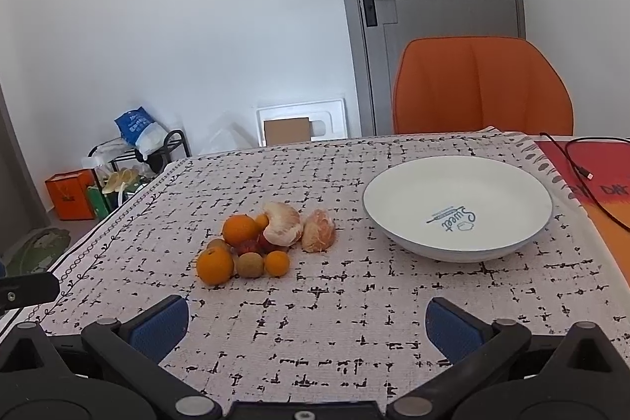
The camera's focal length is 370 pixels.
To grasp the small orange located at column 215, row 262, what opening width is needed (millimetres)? 39 mm
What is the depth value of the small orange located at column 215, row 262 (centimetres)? 35.5 cm
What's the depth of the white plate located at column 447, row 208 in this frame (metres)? 0.408 m
